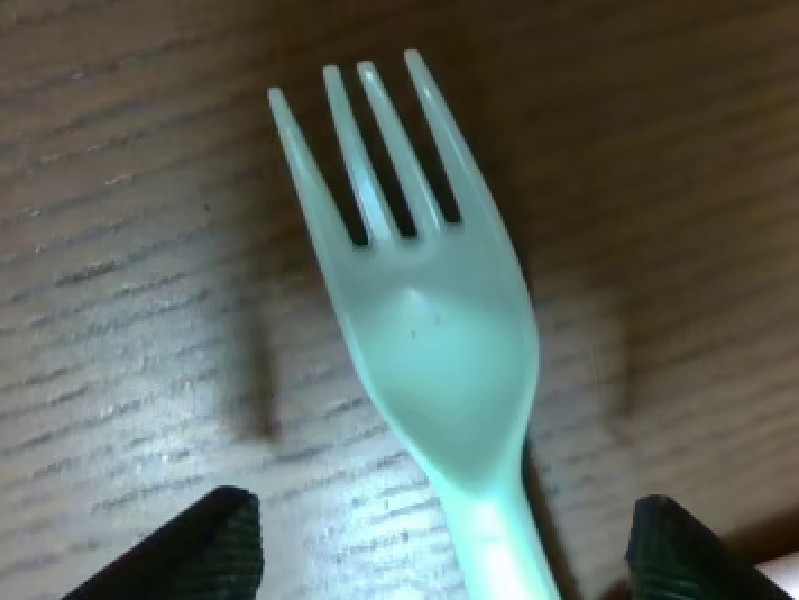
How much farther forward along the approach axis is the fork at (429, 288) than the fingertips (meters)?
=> roughly 0.018 m
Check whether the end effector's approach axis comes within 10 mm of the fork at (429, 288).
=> no
